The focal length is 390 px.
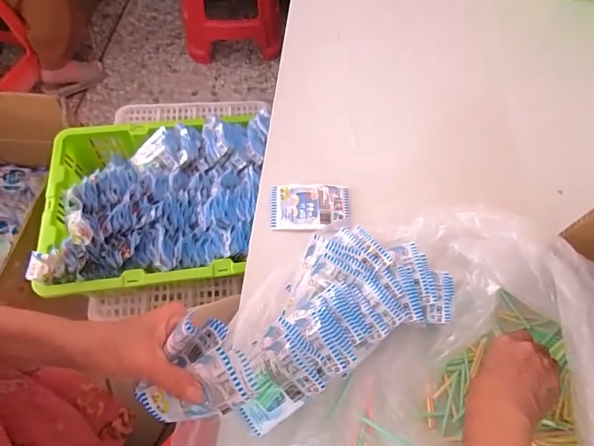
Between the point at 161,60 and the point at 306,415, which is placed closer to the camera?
the point at 306,415

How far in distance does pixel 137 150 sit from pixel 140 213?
0.190 meters

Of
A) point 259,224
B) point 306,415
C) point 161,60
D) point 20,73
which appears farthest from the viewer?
point 161,60

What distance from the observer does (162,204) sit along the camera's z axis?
753mm

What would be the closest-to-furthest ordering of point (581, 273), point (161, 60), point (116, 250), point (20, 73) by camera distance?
1. point (581, 273)
2. point (116, 250)
3. point (20, 73)
4. point (161, 60)

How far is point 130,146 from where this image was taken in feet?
2.792

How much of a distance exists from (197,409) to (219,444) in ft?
0.307

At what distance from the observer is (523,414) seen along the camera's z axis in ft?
1.101

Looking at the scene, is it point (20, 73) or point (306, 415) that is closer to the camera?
point (306, 415)

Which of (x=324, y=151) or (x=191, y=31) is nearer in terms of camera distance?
(x=324, y=151)

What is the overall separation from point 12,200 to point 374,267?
1.062 meters

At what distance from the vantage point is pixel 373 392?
0.425 metres

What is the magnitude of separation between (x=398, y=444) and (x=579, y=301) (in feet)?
0.725

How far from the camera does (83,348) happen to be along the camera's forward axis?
0.321 metres

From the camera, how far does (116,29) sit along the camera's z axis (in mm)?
1616

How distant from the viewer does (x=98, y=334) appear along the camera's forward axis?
1.092 feet

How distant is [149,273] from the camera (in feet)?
2.262

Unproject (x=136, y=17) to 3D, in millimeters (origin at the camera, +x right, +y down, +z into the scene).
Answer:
(-677, -867, 1666)

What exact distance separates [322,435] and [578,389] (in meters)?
0.234

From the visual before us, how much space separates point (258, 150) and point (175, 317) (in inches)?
20.81

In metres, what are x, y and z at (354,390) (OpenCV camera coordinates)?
(0.062, 0.181, 0.426)

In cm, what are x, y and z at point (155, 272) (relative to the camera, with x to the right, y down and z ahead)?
(-24.9, 8.7, 69.2)

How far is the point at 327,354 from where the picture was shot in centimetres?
39.3
